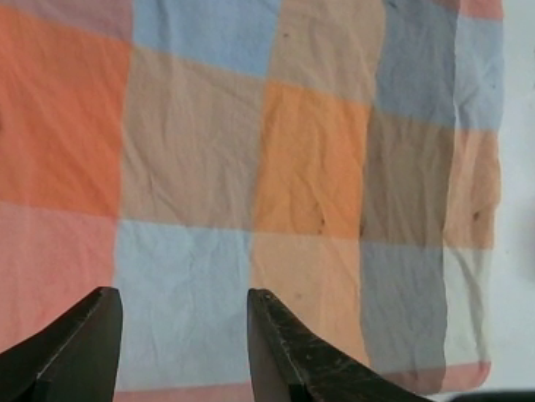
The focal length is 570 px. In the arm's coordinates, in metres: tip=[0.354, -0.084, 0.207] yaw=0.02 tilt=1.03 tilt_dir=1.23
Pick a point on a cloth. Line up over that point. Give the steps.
Cloth: at (219, 89)
Where the gripper would land: (19, 280)
Offset right in the image ~ 0.124 m
Offset up in the image ~ 0.121 m
Image right, in the arm's axes = (cos(yaw), sin(yaw)) = (cos(0.02), sin(0.02)) = (1.000, 0.020)
Image up, in the arm's axes = (-sin(yaw), cos(yaw)) = (-0.020, 1.000)
Move = offset right * image right + offset up * image up = 0.124 * (1.000, 0.020) + 0.121 * (-0.020, 1.000) = (0.122, 0.123) m
Goal = tip + move = (0.354, -0.084) + (0.122, 0.123) = (0.476, 0.039) m
Distance to move = sqrt(0.122**2 + 0.123**2) = 0.173 m
Lined up before the move (within 0.02 m)? 0.173 >= 0.02, so no
